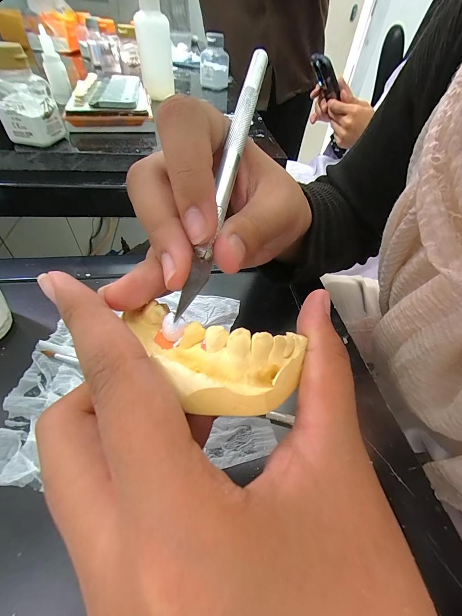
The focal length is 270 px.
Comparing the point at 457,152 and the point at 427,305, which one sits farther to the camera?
the point at 427,305

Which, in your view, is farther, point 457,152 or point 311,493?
point 457,152

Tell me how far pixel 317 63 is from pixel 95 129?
0.445m

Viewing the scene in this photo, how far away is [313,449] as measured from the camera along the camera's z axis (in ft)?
0.236

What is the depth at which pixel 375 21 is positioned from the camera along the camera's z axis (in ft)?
4.503

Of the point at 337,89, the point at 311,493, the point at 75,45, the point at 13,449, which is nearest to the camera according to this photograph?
the point at 311,493

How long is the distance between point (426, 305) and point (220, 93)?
536 mm

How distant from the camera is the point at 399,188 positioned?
24.7 centimetres

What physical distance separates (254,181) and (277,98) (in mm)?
882

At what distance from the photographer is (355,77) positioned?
152.0 cm

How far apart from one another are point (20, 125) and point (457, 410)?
1.326ft

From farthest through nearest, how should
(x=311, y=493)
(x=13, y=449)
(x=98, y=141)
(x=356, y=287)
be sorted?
(x=356, y=287)
(x=98, y=141)
(x=13, y=449)
(x=311, y=493)

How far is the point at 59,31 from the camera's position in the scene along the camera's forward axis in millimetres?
583

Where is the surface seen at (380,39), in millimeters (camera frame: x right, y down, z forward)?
(798, -1430, 1417)

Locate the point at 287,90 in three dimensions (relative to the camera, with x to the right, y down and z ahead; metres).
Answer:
(0.179, -0.694, 0.850)

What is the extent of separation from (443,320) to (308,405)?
0.428ft

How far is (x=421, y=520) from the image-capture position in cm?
14.5

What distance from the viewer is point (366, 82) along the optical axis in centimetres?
153.2

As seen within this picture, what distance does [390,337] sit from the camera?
0.660 feet

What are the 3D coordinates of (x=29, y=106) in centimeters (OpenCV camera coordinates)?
(-18.7, -18.7, 24.7)

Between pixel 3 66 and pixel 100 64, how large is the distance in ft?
1.366

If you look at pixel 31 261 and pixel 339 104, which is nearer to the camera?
pixel 31 261

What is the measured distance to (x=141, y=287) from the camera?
3.41 inches
